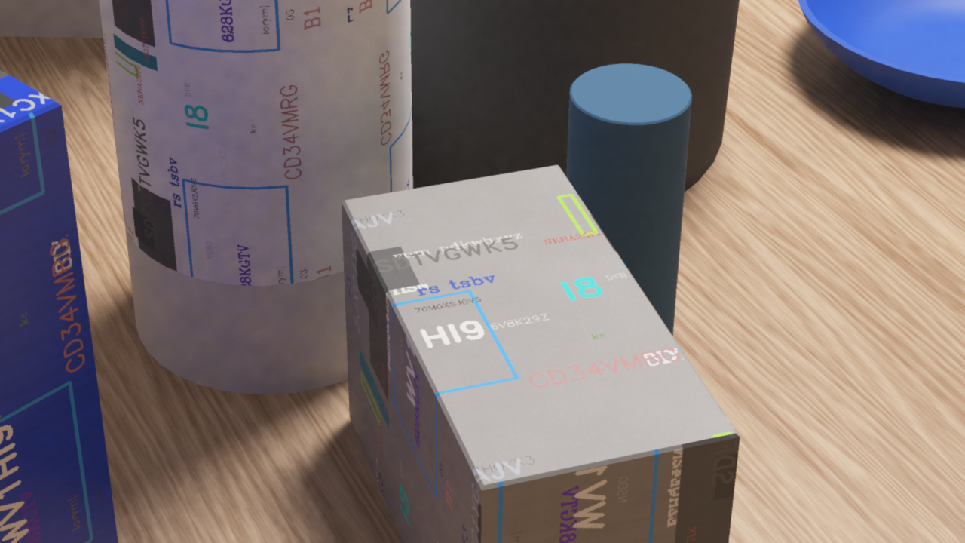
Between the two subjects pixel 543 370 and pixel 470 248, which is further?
pixel 470 248

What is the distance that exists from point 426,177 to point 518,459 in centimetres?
21.6

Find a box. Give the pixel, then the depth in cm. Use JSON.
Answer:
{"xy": [522, 374], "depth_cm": 47.9}

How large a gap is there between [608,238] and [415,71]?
9.2 cm

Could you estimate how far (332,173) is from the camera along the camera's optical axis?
55.8 centimetres

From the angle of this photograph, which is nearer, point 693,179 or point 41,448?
point 41,448

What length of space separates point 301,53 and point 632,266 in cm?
12.3

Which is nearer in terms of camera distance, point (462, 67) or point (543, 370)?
point (543, 370)

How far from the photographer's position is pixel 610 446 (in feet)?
1.500

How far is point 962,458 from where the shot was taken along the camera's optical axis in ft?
1.883

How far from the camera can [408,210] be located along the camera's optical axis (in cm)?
53.8

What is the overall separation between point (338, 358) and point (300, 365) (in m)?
0.012

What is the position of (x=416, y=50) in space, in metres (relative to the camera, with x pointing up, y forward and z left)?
(0.070, 0.626, 0.021)

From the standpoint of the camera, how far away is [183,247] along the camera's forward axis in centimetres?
57.1

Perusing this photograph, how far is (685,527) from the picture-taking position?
47.3 cm

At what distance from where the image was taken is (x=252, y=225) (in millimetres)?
561

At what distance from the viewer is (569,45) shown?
623mm

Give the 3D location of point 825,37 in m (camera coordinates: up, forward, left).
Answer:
(0.086, 0.729, -0.126)
